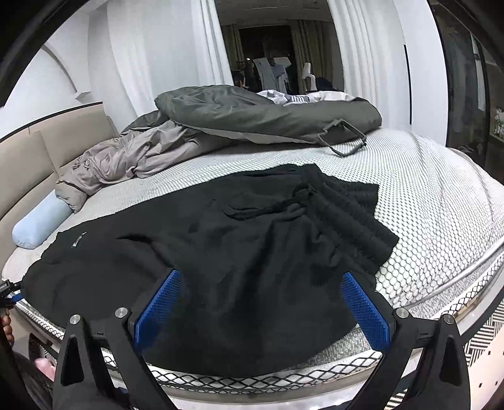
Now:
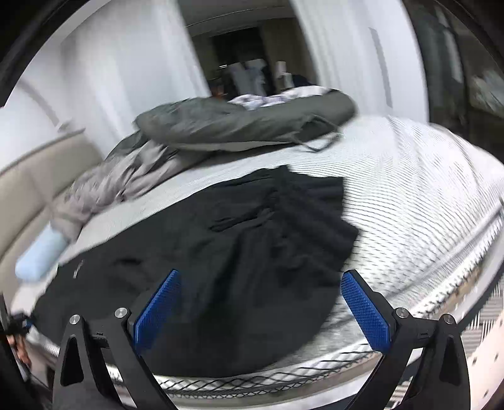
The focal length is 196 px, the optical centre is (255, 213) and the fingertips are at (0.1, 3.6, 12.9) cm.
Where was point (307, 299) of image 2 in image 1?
[336, 301]
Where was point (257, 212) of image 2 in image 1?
[283, 206]
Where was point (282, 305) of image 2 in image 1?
[313, 304]
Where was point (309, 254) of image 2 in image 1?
[345, 254]
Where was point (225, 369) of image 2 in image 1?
[245, 368]
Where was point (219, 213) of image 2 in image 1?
[241, 202]
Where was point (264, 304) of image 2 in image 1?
[294, 301]
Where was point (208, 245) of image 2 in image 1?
[229, 233]
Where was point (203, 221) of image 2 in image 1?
[223, 208]
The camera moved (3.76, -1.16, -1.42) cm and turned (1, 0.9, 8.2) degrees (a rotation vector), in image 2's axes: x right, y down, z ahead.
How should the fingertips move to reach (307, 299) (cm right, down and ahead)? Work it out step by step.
In image 1: (336, 301)
Lens distortion: too large to triangulate
Depth ≈ 18.0 cm
Right of the camera ≈ 5.3 cm
Down from the camera ≈ 8.7 cm
From the fingertips = (right, down, depth) - fingertips = (5.3, 8.7, 18.0) - (0.1, 3.6, 12.9) = (5.2, 5.1, 5.1) cm
If I closed now, would that point be between the fingertips? no
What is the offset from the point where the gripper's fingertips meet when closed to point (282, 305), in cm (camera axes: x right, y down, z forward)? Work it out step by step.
In image 1: (313, 304)
Lens distortion: too large to triangulate
Depth ≈ 18.1 cm
Right of the camera ≈ 2.7 cm
Down from the camera ≈ 9.2 cm
From the fingertips = (right, down, depth) - fingertips = (2.7, 9.2, 18.1) - (0.1, 3.6, 12.9) = (2.6, 5.6, 5.2) cm
If I closed now, would that point be between the fingertips? no
